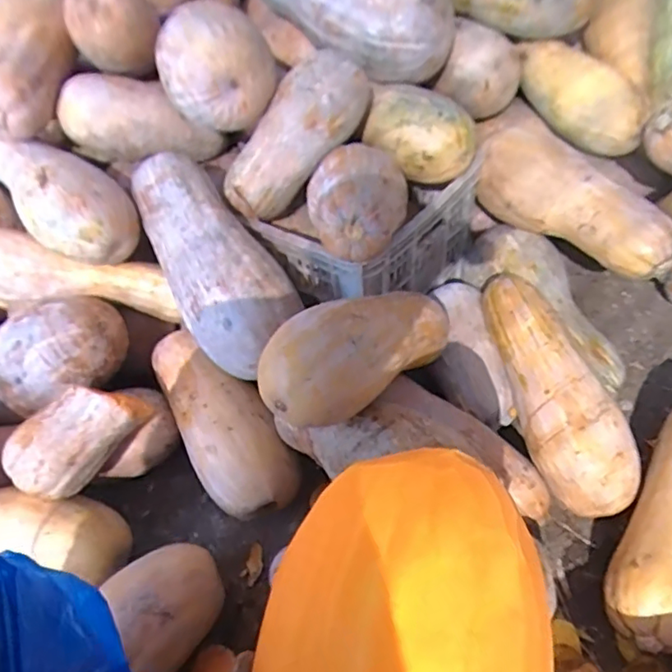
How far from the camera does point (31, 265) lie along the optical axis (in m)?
0.839

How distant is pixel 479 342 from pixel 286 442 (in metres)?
0.316

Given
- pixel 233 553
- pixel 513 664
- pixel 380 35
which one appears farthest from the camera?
pixel 380 35

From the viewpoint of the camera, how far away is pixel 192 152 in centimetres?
95.2

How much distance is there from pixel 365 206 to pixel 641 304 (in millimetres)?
630

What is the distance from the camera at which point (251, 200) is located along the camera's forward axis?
2.803 ft

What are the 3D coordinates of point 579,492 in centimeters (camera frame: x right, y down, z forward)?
(30.5, 19.6, 73.8)

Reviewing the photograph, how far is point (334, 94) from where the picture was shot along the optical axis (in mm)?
826

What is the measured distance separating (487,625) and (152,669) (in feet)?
1.506

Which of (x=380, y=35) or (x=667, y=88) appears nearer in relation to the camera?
(x=380, y=35)

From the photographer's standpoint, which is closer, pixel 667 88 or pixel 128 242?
pixel 128 242

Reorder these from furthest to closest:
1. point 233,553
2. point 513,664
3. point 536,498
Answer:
1. point 233,553
2. point 536,498
3. point 513,664

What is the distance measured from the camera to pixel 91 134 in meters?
0.846

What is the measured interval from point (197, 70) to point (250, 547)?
639 millimetres

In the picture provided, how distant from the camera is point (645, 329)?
1.014 m

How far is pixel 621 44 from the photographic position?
3.311 feet

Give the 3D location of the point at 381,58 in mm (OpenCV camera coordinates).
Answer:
(71, -431, 918)

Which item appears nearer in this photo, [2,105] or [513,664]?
[513,664]

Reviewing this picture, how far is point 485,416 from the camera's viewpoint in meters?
0.839

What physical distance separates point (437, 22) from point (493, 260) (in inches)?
14.75

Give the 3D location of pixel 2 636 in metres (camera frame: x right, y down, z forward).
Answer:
(-0.194, 0.175, 0.343)

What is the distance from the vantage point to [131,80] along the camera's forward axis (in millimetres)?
864

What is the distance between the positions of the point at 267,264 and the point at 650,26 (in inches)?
31.42
